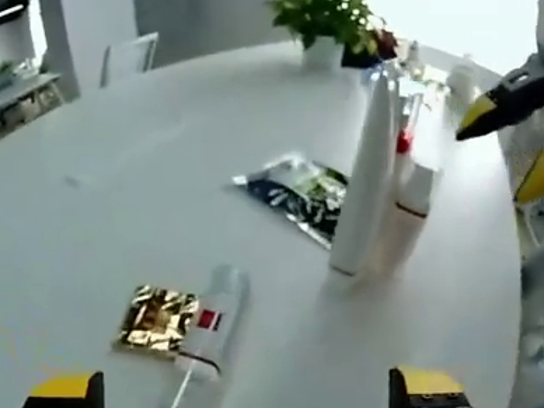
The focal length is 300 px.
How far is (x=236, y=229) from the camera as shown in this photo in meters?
0.30

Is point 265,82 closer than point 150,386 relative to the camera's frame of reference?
No

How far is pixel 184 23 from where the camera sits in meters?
2.44

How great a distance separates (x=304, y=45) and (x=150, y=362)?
0.95m

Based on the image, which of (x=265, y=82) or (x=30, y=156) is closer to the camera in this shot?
(x=30, y=156)

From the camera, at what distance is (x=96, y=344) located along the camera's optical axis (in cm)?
18.9

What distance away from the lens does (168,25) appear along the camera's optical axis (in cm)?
250.0

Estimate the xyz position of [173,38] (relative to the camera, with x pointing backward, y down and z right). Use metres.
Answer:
(-2.576, -1.727, -0.930)

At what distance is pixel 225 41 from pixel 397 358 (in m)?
2.82

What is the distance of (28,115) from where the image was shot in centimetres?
261.2

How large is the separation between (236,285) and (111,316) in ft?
0.38

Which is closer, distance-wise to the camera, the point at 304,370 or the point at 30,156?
the point at 304,370

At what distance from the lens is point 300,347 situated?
0.20 metres

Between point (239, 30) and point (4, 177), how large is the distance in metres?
2.45

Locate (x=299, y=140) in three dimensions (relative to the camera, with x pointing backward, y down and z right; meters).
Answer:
(-0.471, -0.102, 0.045)

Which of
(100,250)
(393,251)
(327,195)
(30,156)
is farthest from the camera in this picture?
(30,156)

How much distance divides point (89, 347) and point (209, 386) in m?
0.11

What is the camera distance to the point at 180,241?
0.939 feet

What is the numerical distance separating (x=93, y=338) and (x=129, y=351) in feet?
0.12

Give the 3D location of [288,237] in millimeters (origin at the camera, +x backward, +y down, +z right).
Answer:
(-297, 33, 16)

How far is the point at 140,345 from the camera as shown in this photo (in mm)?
193

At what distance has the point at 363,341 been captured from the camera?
8.18 inches

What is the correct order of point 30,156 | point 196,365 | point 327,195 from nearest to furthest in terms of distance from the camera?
point 196,365 → point 327,195 → point 30,156
